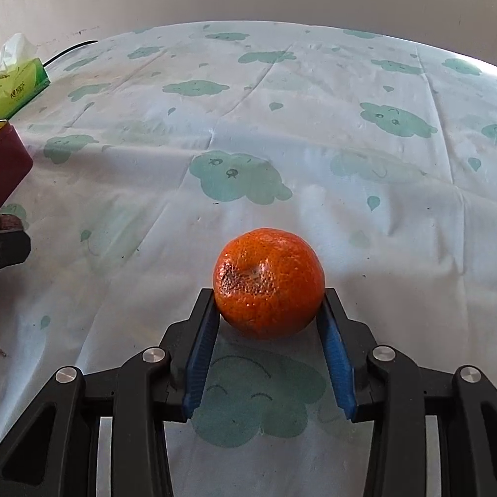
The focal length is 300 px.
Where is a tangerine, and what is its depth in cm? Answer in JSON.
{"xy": [269, 282], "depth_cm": 10.0}
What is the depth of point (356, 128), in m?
0.212
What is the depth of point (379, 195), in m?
0.163
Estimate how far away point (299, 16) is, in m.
0.677
